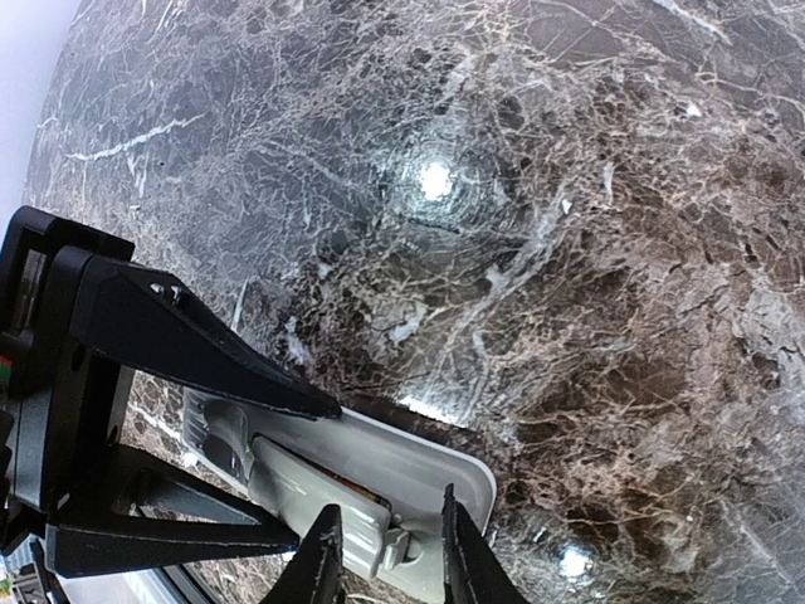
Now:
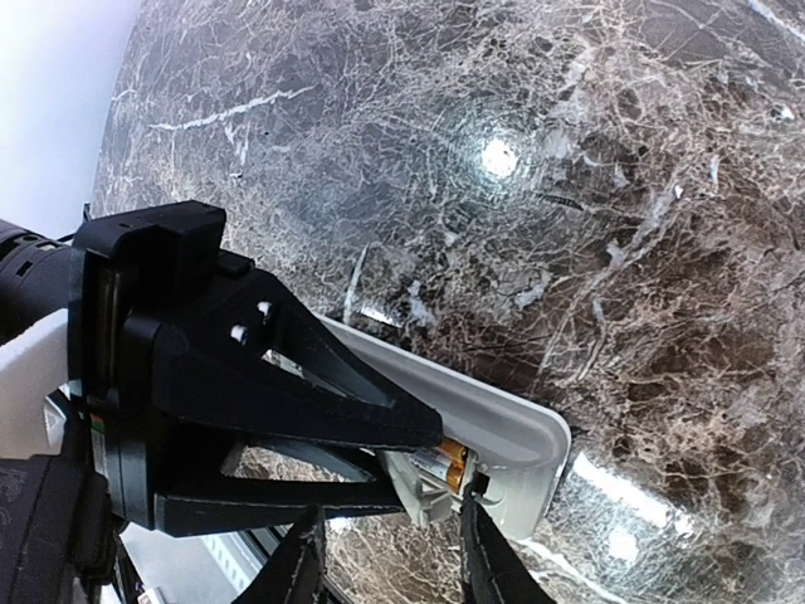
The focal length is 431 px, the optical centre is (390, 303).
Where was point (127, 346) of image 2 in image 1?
moved
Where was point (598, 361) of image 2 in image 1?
[481, 400]
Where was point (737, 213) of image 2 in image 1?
[636, 226]
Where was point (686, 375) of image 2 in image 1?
[582, 413]
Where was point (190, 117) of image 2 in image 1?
[100, 147]
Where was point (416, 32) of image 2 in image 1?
[300, 52]
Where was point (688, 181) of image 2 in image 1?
[577, 194]
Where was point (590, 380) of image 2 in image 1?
[474, 421]
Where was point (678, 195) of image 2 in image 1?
[566, 210]
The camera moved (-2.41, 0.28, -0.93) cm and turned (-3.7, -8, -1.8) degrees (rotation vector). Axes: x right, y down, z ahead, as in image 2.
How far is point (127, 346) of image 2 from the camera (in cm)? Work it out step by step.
In image 1: it moved, so can't triangulate
Estimated depth ≈ 8.4 cm
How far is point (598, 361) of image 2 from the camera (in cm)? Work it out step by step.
In image 1: (481, 400)
Lens distortion: too large to triangulate
Estimated depth ≈ 12.4 cm
